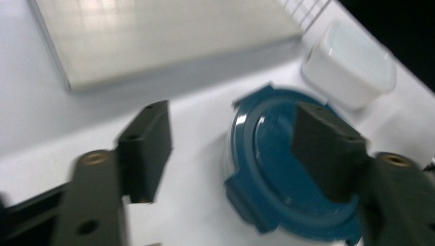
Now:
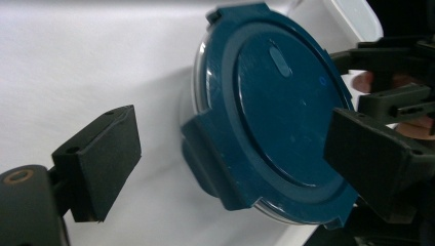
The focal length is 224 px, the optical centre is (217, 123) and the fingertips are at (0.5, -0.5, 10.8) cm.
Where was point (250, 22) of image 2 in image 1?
[262, 101]
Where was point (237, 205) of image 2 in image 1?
[263, 231]
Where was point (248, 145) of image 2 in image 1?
[268, 189]
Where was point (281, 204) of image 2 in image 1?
[295, 230]
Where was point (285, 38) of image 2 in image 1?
[291, 106]
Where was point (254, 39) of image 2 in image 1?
[266, 113]
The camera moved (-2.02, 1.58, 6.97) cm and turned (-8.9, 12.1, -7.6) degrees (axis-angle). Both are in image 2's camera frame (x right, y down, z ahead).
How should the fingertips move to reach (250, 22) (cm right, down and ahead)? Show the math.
Match in image 1: (262, 101)
Lens distortion: small
Without the rotation = (262, 101) rotated by (8.9, -12.1, 7.6) degrees = (220, 69)
Disparity in y = 69 − 22 = 47 px
Pixels from centre = 69 − 123 = -54 px
Depth = (focal length × move down − pixels from centre × move ahead) ÷ disparity = (224 × 1.58 − (-54) × 6.97) ÷ 47 = (353.92 − (-376.38)) ÷ 47 = 730.3 ÷ 47 = 15.5 cm
Right of the camera = (x − centre x) × depth ÷ focal length = (250 − 217) × 15.5 ÷ 224 = 2.3 cm
Down from the camera = (y − centre y) × depth ÷ focal length = (22 − 123) × 15.5 ÷ 224 = -7.0 cm
From the fingertips = (right, down, depth) − fingertips = (2.3, -7.0, 15.5) − (0.5, -0.5, 10.8) = (1.8, -6.5, 4.7) cm
Between the fingers? no
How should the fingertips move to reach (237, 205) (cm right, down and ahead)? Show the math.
Match in image 1: (263, 231)
Lens distortion: small
Without the rotation = (263, 231) rotated by (8.9, -12.1, 7.6) degrees = (202, 191)
Disparity in x = 202 − 237 = -35 px
Pixels from centre = 202 − 217 = -15 px
Depth = (focal length × move right − pixels from centre × move ahead) ÷ disparity = (224 × (-2.02) − (-15) × 6.97) ÷ (-35) = (-452.48 − (-104.55)) ÷ (-35) = -347.93 ÷ (-35) = 9.9 cm
Right of the camera = (x − centre x) × depth ÷ focal length = (237 − 217) × 9.9 ÷ 224 = 0.9 cm
Down from the camera = (y − centre y) × depth ÷ focal length = (205 − 123) × 9.9 ÷ 224 = 3.6 cm
From the fingertips = (right, down, depth) − fingertips = (0.9, 3.6, 9.9) − (0.5, -0.5, 10.8) = (0.4, 4.1, -0.9) cm
Between the fingers? no
